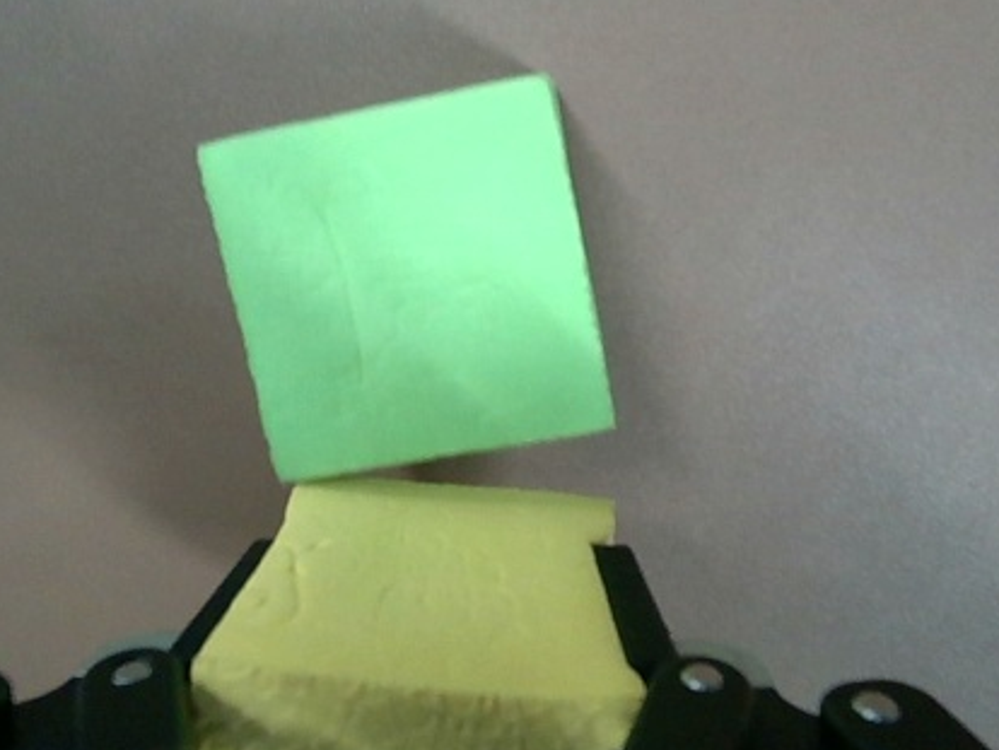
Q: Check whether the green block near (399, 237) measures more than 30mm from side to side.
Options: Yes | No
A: Yes
